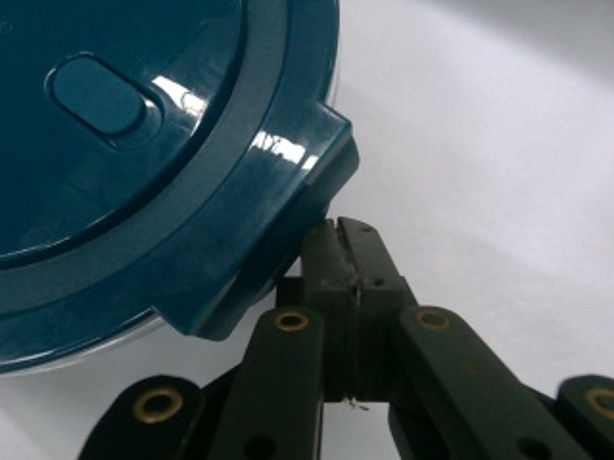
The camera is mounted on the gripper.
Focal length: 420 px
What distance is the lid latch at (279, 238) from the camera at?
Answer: Approximately 85 millimeters
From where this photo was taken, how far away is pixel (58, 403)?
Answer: Approximately 139 millimeters
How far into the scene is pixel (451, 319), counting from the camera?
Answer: Approximately 72 millimeters
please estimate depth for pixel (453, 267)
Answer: Approximately 139 millimeters
